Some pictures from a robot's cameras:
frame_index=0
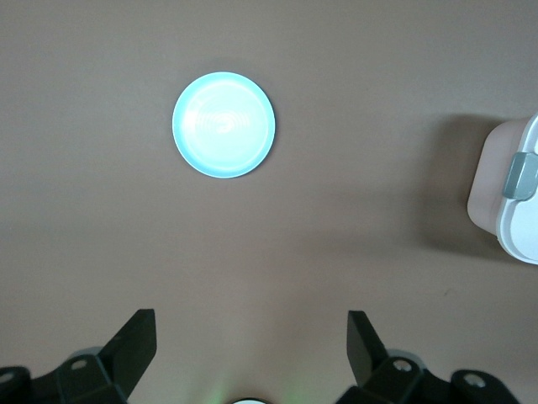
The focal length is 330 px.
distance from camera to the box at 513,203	45.3 cm.
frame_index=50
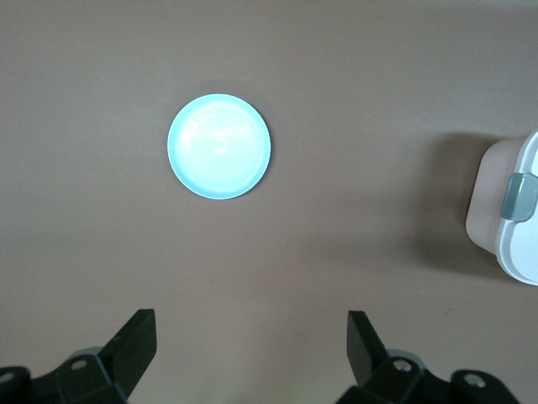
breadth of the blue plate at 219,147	18.6 cm.
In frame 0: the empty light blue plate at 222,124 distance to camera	59.2 cm.
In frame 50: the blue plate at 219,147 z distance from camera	59.0 cm.
